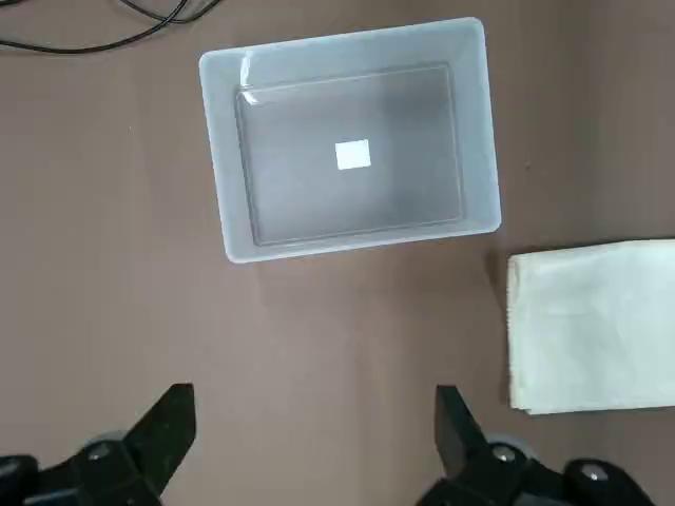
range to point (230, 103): 54 centimetres.
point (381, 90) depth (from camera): 56 centimetres.
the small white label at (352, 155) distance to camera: 57 centimetres.
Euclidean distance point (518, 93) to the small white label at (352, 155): 24 centimetres.
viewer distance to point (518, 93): 56 centimetres.
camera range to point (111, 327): 59 centimetres.
